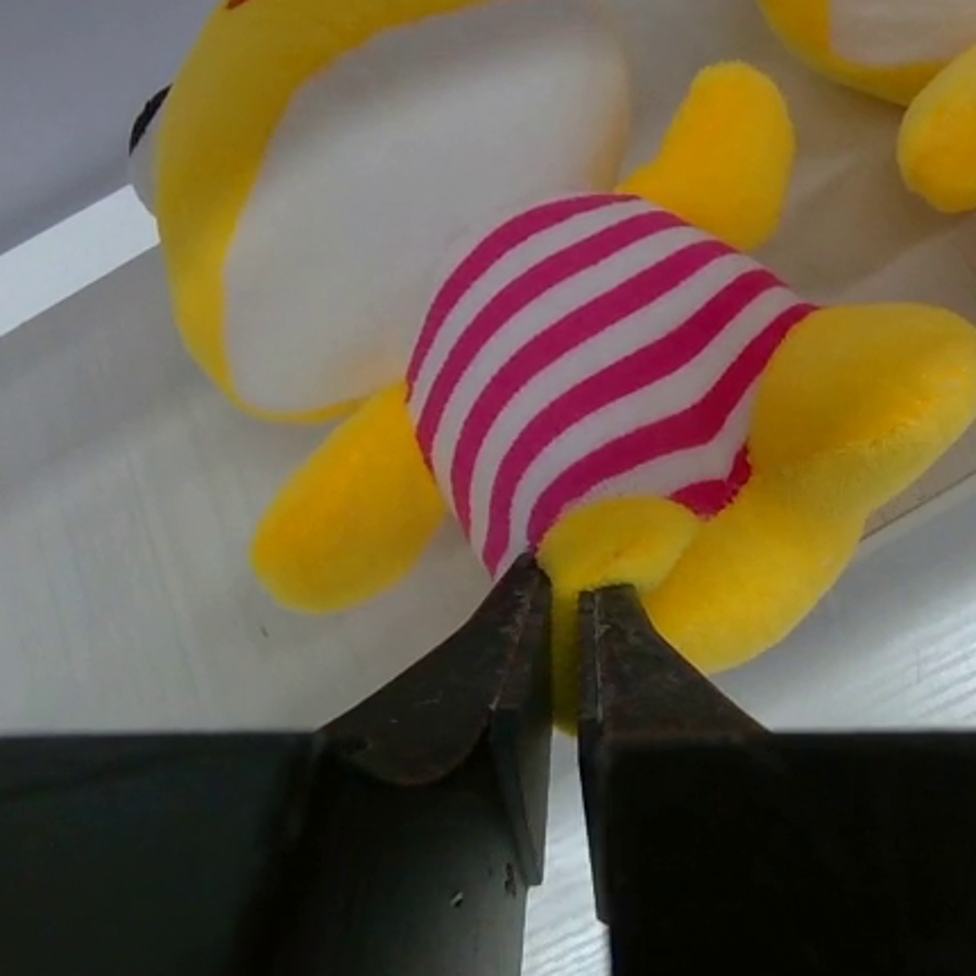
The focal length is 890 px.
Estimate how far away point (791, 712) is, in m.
0.251
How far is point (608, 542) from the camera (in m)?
0.132
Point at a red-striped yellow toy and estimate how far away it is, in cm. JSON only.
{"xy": [578, 374], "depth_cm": 14.9}
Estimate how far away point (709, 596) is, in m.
0.139
